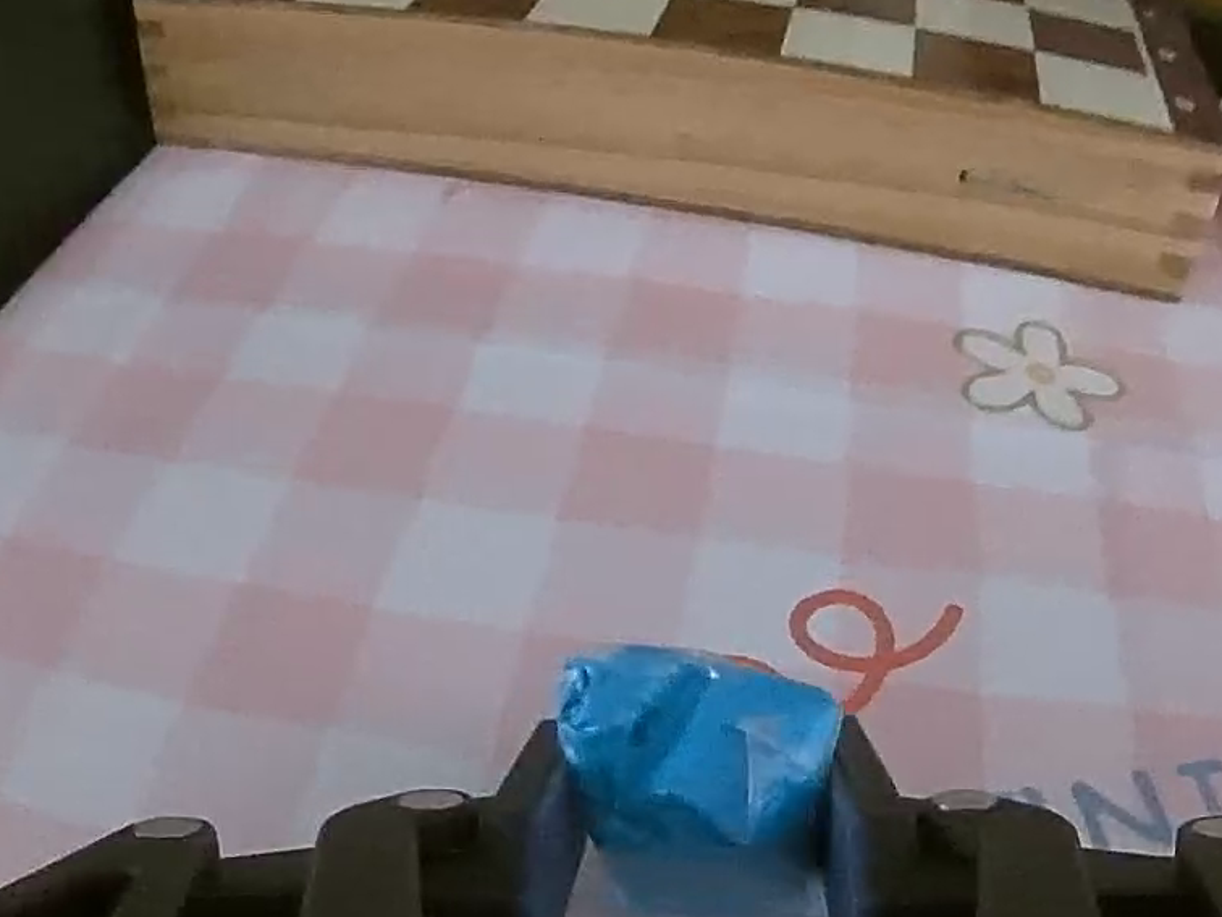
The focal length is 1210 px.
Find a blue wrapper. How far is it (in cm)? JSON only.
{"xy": [689, 752], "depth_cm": 12.7}
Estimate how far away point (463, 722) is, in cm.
18.8
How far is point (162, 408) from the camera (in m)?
0.233
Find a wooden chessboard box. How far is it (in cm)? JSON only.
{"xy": [977, 96], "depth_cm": 26.6}
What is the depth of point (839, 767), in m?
0.123
